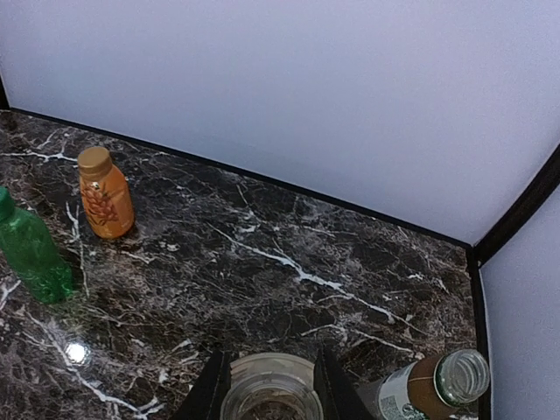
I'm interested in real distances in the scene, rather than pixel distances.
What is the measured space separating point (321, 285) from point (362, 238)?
0.11m

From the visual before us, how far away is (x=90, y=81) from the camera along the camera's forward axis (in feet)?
1.53

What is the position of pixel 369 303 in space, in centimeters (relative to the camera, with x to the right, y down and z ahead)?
(12.7, 12.0, 36.3)

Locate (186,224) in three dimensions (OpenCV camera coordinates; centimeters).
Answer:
(-11.7, 1.9, 39.9)

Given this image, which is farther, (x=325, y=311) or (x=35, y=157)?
(x=35, y=157)

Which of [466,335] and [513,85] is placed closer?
[513,85]

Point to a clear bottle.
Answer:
(435, 386)

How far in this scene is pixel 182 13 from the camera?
352mm

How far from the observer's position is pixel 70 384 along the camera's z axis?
0.23 m

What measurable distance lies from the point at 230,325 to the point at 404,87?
0.37 m

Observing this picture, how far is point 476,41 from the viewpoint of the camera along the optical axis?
276 mm

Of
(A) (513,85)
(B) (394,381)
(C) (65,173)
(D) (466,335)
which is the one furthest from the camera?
(C) (65,173)

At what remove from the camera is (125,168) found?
452 mm

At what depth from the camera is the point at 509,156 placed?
361 millimetres

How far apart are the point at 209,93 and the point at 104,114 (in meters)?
0.25

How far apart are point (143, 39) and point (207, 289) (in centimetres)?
38.8

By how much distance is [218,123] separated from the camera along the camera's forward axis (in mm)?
473

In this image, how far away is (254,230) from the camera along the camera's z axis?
1.356 feet
